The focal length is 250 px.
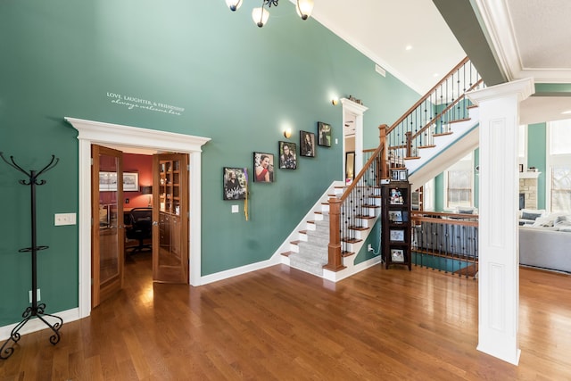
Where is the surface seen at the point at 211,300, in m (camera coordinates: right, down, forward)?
(-1.01, 1.50, 3.38)

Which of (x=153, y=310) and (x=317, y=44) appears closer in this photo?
(x=153, y=310)

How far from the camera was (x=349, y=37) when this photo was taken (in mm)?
6500

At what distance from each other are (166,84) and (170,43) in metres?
0.62

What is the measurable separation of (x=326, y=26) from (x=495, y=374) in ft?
22.0

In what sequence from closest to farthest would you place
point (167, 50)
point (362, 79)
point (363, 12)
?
point (167, 50)
point (363, 12)
point (362, 79)

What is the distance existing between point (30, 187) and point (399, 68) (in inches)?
370

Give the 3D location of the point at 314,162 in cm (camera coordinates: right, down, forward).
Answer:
(67, -64, 570)

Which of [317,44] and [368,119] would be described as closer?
[317,44]

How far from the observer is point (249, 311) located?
10.1 feet

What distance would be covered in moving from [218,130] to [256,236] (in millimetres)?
1993

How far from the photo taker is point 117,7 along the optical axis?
125 inches

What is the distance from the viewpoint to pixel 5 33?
2555mm

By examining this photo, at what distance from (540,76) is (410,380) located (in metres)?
3.01

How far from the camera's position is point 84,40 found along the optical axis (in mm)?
2969

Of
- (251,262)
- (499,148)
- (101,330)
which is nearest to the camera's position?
(499,148)

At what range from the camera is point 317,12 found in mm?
5668

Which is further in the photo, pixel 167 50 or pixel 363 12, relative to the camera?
pixel 363 12

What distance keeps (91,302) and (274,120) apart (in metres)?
3.97

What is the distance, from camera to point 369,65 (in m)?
7.25

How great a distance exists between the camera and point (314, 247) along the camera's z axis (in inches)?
186

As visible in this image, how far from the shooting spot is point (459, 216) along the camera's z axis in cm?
459

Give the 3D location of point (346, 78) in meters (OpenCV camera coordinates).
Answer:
(1.60, -2.91, 6.47)
